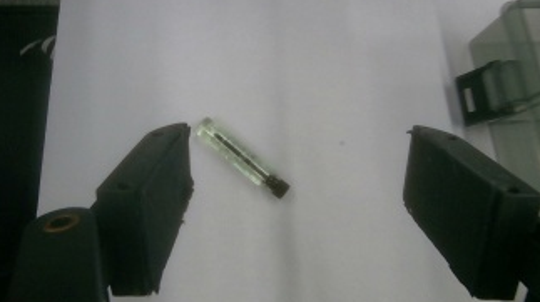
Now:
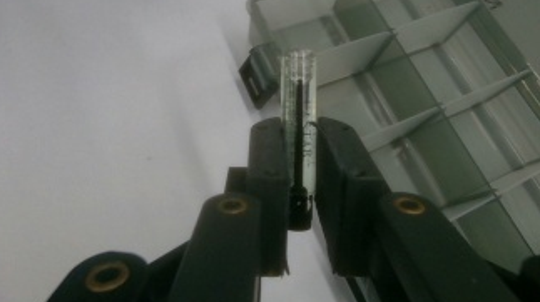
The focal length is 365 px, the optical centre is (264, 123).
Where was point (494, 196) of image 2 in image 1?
out of view
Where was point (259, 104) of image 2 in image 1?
[470, 121]
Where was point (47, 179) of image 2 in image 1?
[243, 133]
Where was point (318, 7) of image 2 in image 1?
out of view
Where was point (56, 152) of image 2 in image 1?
[255, 108]
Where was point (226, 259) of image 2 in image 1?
on the gripper
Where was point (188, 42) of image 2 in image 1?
[402, 30]
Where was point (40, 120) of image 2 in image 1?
[246, 71]
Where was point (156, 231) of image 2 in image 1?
[338, 220]
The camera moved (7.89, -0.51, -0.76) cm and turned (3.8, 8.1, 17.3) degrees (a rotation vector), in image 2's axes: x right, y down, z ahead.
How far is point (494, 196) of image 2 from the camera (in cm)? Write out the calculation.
Same point in image 1: out of view, so can't triangulate
Depth ≈ 16.8 cm
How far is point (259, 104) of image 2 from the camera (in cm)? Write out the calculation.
Same point in image 1: (470, 121)
Lens distortion: small
With the camera's turn undone = (470, 121) rotated by (-3.8, -8.1, -17.3) degrees = (401, 95)
Parallax in x = 401 - 259 = 142 px
Pixels from centre = 401 - 264 = 137 px
Depth = (focal length × move right - pixels from centre × move ahead) / parallax = (365 × 7.89 - 137 × (-0.76)) / 142 = (2879.85 - (-104.12)) / 142 = 2983.97 / 142 = 21.0 cm
